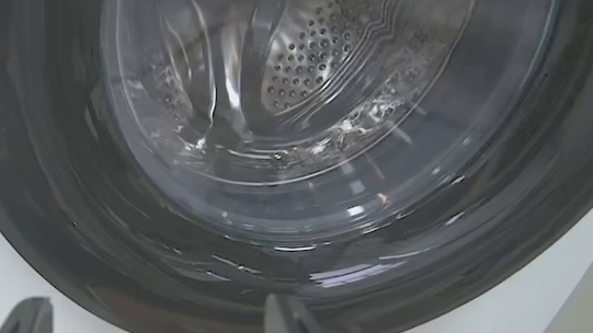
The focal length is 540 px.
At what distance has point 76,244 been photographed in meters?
0.358

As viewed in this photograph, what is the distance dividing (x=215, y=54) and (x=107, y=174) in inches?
4.56

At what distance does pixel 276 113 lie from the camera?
44.2cm

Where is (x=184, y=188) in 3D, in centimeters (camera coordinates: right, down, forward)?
(-8.5, 1.6, 40.9)

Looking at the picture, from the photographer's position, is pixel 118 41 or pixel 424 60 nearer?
pixel 118 41

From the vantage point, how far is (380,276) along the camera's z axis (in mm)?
467

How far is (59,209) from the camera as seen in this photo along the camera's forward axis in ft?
1.134

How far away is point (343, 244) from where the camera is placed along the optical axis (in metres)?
0.462

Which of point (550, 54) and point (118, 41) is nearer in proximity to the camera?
point (118, 41)

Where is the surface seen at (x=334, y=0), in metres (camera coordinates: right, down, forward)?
(0.024, -0.116, 0.426)

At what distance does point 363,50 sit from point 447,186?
132mm

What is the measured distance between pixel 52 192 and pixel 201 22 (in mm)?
155

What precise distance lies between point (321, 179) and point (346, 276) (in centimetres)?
8.4

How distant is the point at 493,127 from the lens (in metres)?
0.483

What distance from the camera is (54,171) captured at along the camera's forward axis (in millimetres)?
338

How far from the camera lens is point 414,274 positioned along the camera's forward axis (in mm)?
475

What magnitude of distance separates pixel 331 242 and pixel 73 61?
0.247 metres

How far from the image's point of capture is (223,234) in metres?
0.421

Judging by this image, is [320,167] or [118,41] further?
[320,167]

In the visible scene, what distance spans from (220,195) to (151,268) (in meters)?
0.081

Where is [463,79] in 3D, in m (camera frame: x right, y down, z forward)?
(0.126, -0.065, 0.479)
